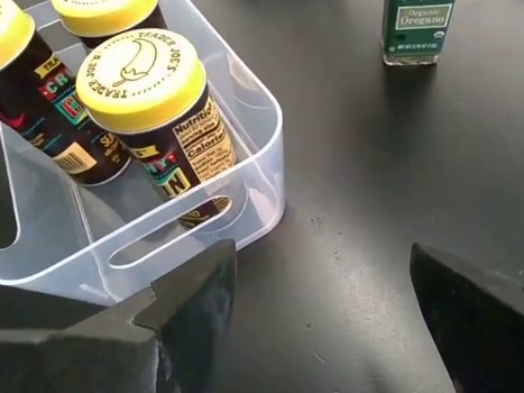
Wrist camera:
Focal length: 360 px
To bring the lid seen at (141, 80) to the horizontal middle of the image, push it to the right.
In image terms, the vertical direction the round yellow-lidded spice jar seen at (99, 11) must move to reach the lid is down.
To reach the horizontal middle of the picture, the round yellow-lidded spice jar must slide right.
